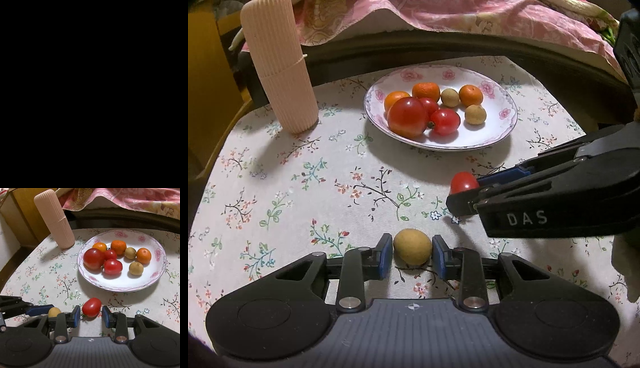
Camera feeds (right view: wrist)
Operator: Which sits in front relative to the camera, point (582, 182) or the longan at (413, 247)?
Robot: I'd say point (582, 182).
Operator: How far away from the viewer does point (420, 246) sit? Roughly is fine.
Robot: Its depth is about 15 cm.
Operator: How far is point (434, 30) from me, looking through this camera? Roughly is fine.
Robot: About 23 cm.
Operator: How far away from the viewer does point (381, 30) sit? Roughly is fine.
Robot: It's 25 cm away.
